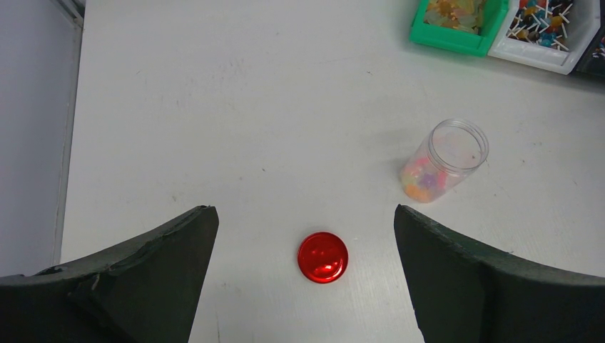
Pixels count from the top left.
Prompt: Camera-to-red lid range?
A. 1.605 meters B. 0.396 meters C. 0.797 meters
Response: B

Prompt: On which side, left or right, of the fingers is the red lid?
A. left B. right
Response: B

